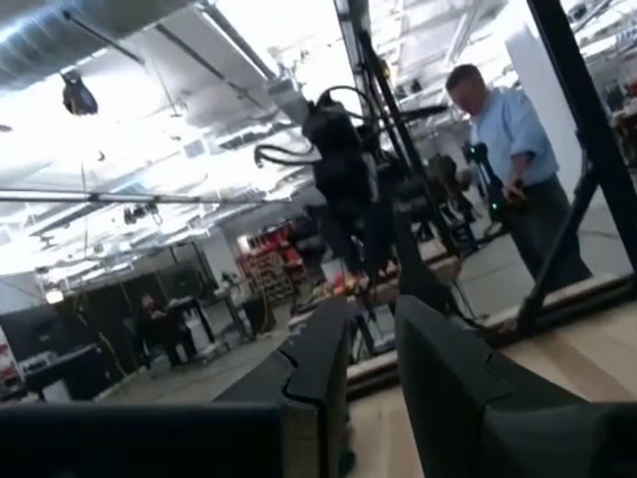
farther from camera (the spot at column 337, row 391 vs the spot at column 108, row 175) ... The spot at column 108, row 175
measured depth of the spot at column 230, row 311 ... 17 ft
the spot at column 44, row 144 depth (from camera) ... 13 ft
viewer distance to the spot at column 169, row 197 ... 17 ft
